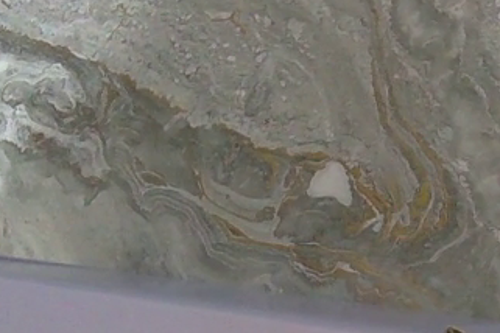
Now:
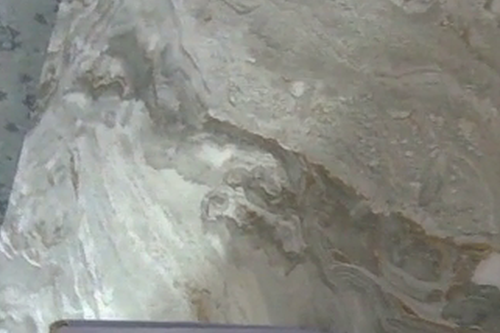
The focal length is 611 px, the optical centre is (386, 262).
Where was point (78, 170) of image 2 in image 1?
out of view
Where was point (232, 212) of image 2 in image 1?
[12, 135]
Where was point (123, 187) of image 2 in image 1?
out of view
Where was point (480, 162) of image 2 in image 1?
[313, 65]
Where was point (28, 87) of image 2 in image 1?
out of view
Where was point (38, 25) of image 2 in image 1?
out of view
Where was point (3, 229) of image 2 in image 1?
out of view
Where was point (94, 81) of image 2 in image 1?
out of view
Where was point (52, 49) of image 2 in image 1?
out of view
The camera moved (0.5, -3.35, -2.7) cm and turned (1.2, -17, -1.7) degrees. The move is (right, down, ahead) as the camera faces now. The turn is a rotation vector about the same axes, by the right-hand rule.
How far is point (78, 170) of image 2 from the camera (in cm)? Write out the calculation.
Same point in image 1: out of view, so can't triangulate
Estimated depth ≈ 52.4 cm
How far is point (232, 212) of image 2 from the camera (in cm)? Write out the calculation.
Same point in image 1: (12, 135)
Lens distortion: small
Without the rotation = (12, 135) rotated by (-1.2, 17, 1.7) degrees = (232, 155)
Parallax in y = 155 - 212 = -57 px
Pixels from centre = 155 - 262 = -107 px
Depth = (focal length * move down - pixels from centre * move ahead) / parallax = (611 * (-3.35) - (-107) * (-2.7)) / (-57) = (-2046.85 - 288.9) / (-57) = -2335.75 / (-57) = 41.0 cm
